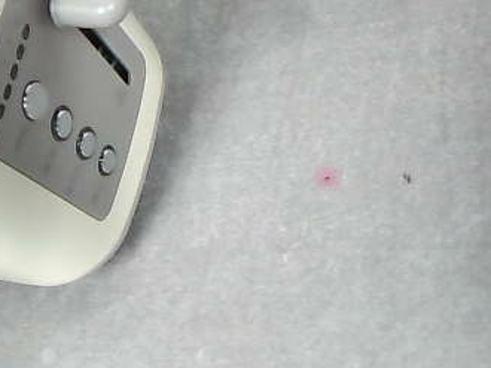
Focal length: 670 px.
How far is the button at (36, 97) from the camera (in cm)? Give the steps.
Actual span ~ 1.4 cm
Edges: (36, 81), (36, 119)
Span in pixels = 119 - 81 = 38 px
Distance from the camera = focal length * actual span / span in pixels = 670 * 1.4 / 38 = 24.7 cm
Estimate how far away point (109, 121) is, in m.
0.303
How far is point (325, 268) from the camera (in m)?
0.328
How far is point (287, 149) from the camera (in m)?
0.345
